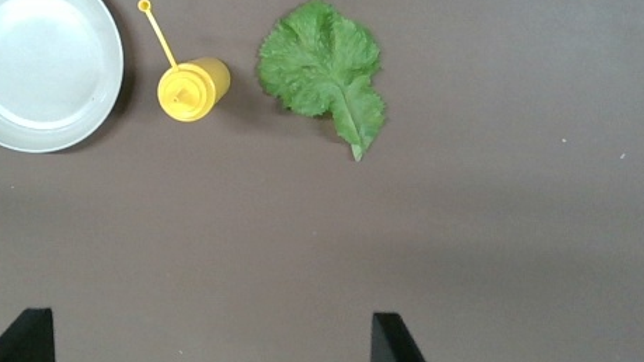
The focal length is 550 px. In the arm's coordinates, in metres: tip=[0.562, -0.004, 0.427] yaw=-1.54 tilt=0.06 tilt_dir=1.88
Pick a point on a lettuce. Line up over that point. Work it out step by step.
Lettuce: pixel (329, 69)
Spot straight below the gripper: (261, 130)
Offset right in the picture ≈ 0.070 m
Offset up in the picture ≈ 0.066 m
Picture right, in the arm's axes = (cos(yaw), sin(yaw)) = (cos(-1.54), sin(-1.54)) = (0.031, -1.000)
Picture up, in the arm's axes = (-sin(yaw), cos(yaw)) = (1.000, 0.031)
Move = offset right · picture right + offset up · picture up = 0.070 · (0.031, -1.000) + 0.066 · (1.000, 0.031) = (0.068, -0.068) m
New position = tip + move = (0.562, -0.004) + (0.068, -0.068) = (0.630, -0.072) m
Length of the move = √(0.068² + (-0.068)²) = 0.096 m
Already lined up (within 0.02 m)? 0.096 ≥ 0.02, so no
